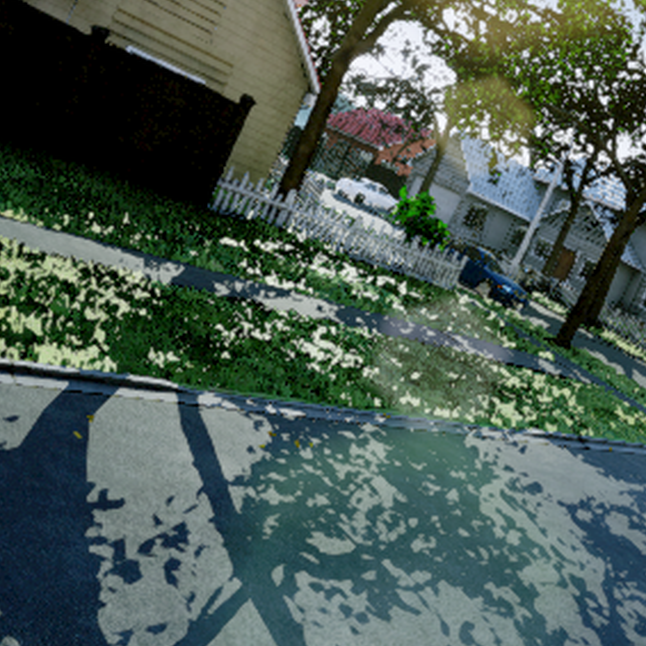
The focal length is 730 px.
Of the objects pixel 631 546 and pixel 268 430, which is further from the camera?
pixel 631 546

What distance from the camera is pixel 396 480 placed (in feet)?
23.6

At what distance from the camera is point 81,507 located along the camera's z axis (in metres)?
4.99

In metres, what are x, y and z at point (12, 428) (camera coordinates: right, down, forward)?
(-2.01, 0.66, 5.57)

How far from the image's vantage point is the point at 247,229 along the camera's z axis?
1521 centimetres

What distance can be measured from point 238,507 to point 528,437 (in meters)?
6.03

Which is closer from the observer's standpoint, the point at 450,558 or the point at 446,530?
the point at 450,558

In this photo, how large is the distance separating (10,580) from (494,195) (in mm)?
43835

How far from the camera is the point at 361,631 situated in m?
4.81

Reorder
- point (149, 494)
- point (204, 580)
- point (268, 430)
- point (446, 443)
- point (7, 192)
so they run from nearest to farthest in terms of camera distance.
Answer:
point (204, 580), point (149, 494), point (268, 430), point (446, 443), point (7, 192)

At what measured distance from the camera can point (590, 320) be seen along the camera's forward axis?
99.8ft

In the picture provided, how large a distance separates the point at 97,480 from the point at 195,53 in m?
14.9

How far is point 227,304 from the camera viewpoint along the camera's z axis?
10.2 m

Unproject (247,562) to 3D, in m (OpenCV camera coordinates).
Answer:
(-0.41, 1.49, 5.07)

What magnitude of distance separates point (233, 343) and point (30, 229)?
3048mm

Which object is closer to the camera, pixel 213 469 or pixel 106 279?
pixel 213 469

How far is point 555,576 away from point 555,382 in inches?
339

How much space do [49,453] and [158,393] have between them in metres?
1.67

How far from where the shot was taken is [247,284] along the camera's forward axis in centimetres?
1171

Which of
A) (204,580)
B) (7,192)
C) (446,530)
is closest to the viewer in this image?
(204,580)

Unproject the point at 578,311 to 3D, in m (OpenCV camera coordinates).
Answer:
(7.20, -0.31, 19.62)

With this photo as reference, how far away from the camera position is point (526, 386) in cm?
1295

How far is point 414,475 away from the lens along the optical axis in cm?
746
